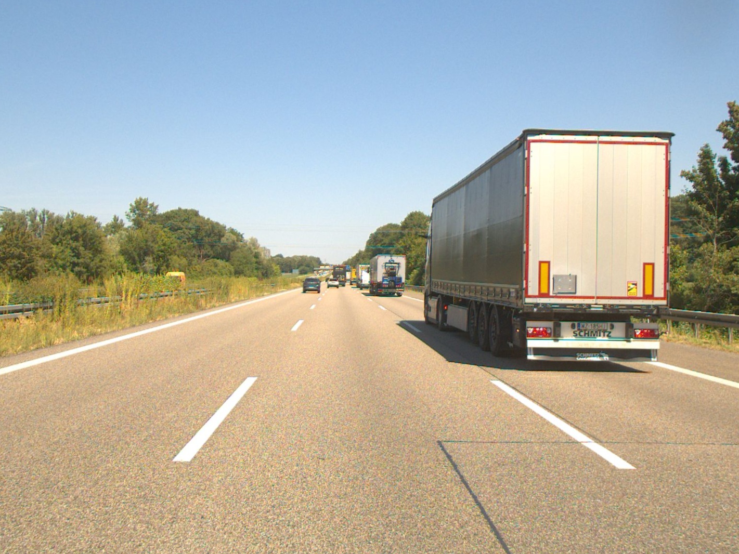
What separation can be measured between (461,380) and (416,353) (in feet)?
16.0

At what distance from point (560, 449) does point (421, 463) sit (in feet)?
4.95

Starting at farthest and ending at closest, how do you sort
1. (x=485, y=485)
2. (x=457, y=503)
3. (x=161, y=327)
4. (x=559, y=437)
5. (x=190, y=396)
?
(x=161, y=327), (x=190, y=396), (x=559, y=437), (x=485, y=485), (x=457, y=503)

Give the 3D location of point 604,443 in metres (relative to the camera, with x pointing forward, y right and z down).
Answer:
(8.24, 2.29, 1.54)

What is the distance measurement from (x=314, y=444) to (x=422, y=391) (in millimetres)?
4230

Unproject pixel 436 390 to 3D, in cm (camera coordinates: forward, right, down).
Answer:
(1212, 96, 155)

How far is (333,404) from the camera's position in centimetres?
1058

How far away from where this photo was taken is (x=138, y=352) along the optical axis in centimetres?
1729

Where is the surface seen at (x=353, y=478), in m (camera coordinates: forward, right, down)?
(6.62, -0.12, 1.51)

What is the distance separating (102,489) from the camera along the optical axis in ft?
20.3

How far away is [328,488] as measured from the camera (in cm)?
630

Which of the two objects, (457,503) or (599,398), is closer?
(457,503)

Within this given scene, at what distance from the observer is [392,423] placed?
9096 millimetres

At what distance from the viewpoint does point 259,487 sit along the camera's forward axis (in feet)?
20.5

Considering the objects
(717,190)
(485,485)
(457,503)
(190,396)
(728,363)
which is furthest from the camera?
(717,190)

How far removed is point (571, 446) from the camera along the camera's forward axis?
805cm

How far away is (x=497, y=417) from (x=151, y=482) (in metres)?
4.47

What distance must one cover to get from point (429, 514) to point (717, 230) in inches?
1166

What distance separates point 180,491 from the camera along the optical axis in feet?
19.9

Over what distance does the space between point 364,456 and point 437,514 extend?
195 cm

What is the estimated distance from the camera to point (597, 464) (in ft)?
23.8

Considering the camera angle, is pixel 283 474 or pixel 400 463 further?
pixel 400 463

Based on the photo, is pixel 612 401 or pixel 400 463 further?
pixel 612 401
